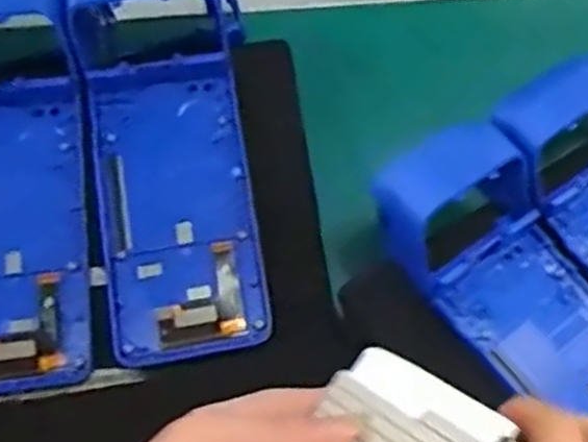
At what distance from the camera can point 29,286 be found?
0.455 m

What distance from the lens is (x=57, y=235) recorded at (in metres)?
0.466

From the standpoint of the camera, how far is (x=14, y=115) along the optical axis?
1.619 feet

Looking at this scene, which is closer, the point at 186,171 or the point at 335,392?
the point at 335,392

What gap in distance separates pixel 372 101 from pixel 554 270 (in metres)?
0.237

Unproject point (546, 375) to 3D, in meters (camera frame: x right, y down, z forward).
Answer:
(0.130, 0.080, 0.411)

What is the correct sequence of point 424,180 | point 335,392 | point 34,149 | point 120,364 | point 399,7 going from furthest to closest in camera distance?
point 399,7 > point 34,149 > point 120,364 > point 424,180 > point 335,392

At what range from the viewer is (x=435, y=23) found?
578mm

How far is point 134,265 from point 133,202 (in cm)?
3.6

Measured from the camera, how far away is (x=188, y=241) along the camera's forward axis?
0.462 metres

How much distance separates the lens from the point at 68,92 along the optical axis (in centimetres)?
48.7

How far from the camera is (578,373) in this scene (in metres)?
0.414

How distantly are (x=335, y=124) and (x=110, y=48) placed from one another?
0.622 feet

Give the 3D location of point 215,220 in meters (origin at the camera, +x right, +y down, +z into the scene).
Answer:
(-0.042, 0.000, 0.461)

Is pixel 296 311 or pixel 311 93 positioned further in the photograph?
pixel 311 93

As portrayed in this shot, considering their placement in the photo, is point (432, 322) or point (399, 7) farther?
point (399, 7)

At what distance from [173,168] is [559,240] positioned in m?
0.220

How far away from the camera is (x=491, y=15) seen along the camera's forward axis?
1.893 ft

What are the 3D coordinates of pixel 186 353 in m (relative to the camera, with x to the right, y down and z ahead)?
(-0.055, 0.069, 0.441)

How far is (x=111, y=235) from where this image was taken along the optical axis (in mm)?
465

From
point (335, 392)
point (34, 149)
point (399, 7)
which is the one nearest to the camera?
point (335, 392)

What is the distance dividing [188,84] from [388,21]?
0.160 meters

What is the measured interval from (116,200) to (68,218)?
0.087 ft
